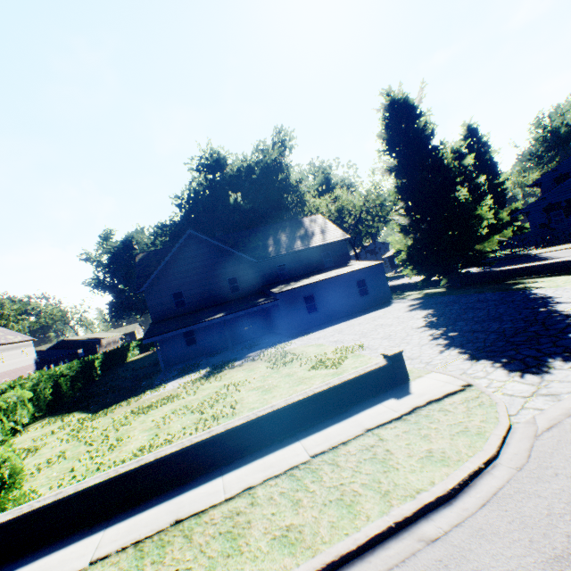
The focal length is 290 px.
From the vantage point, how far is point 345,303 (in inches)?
955

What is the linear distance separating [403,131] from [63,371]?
31.8m

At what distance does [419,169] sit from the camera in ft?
68.5

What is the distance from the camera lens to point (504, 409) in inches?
215

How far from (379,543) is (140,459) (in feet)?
16.5

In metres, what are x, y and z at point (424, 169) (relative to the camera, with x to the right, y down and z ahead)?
(10.49, -8.74, 21.59)

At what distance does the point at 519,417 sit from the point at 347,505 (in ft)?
11.9

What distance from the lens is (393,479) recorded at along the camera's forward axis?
14.9 feet

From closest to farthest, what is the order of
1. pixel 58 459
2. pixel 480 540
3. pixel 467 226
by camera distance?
pixel 480 540
pixel 58 459
pixel 467 226

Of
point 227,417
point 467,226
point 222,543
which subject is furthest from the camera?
point 467,226

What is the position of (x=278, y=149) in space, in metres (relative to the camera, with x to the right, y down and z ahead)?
(-0.97, -19.81, 41.56)

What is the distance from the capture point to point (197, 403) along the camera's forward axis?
1173 centimetres

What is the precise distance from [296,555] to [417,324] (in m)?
12.4

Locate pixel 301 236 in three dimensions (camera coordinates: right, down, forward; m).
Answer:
(1.69, -5.25, 30.84)

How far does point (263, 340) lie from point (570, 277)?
19271mm

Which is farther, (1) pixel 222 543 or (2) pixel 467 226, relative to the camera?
(2) pixel 467 226

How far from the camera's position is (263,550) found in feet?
13.0

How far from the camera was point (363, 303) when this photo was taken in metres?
24.7

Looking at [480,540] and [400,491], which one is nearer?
[480,540]

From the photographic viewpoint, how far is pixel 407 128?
813 inches

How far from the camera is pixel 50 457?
10.5 m

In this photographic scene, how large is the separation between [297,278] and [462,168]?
2648 cm

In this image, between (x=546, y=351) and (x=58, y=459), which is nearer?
(x=546, y=351)
